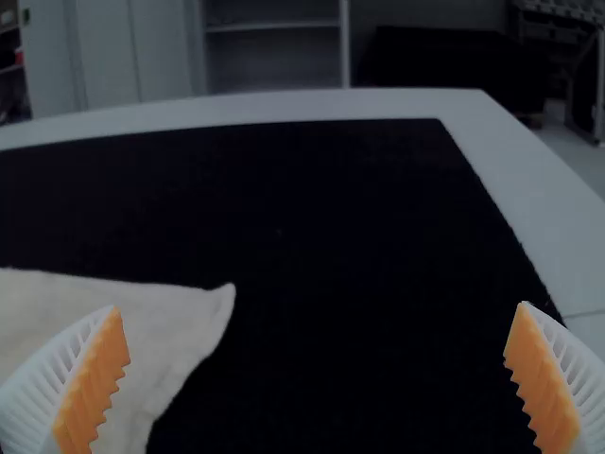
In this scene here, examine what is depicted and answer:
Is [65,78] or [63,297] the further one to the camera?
[65,78]

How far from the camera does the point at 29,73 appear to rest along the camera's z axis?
2984mm

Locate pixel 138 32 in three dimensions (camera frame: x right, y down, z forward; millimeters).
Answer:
(-1220, -1457, 3286)

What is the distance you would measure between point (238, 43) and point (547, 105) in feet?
7.996

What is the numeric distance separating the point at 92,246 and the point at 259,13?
135.71 inches

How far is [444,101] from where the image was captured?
38.52 inches

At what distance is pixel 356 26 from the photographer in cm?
376.5

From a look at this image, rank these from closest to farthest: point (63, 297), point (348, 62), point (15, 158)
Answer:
point (63, 297)
point (15, 158)
point (348, 62)

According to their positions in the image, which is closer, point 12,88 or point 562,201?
point 562,201

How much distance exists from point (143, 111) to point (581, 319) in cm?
91.3

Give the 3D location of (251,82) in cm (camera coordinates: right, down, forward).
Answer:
(-43.7, -117.0, 381.8)

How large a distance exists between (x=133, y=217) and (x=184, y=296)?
0.601 ft

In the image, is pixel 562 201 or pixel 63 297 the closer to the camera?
pixel 63 297

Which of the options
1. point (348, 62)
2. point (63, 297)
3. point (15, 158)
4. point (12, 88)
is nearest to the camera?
point (63, 297)

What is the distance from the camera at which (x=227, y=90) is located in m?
3.825

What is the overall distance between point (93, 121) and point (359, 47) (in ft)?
10.608

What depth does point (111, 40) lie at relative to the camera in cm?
330.4

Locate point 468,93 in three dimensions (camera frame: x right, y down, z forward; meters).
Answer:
(0.343, -0.310, 1.046)

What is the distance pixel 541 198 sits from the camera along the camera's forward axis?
0.607 m

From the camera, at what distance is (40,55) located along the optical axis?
3.038 metres

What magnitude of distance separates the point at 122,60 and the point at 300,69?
134.9 cm

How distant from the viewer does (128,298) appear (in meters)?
0.443

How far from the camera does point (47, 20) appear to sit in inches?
117.94
